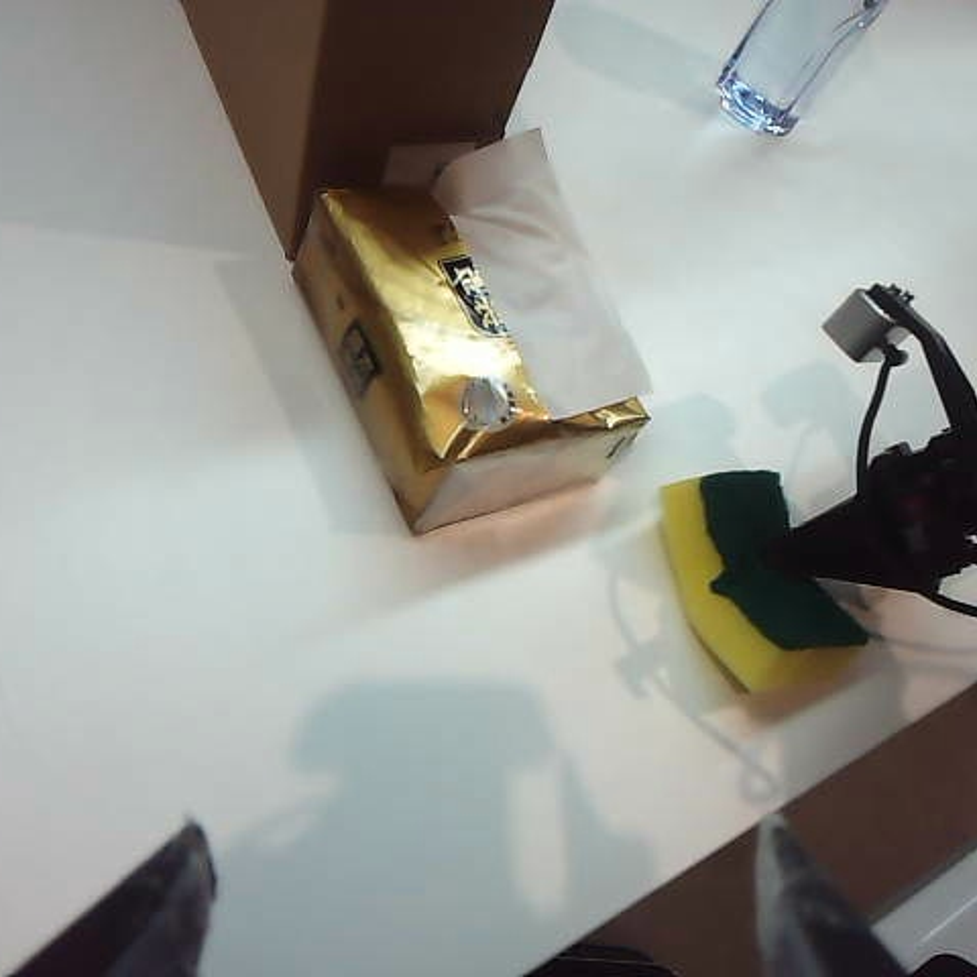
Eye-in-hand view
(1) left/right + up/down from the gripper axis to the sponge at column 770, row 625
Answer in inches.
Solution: It's 3.8 inches right and 7.0 inches down.
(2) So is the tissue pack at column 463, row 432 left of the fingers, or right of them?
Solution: Confirmed: left.
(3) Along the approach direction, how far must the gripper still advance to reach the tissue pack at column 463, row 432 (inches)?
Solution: 9.8 inches.
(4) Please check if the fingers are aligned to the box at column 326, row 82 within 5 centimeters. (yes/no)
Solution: No
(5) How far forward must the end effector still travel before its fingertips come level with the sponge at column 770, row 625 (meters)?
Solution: Close to 0.273 meters.
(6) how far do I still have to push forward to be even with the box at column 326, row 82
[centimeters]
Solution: About 30.4 centimeters along the axis.
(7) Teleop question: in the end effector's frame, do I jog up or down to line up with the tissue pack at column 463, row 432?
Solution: The gripper should go down.
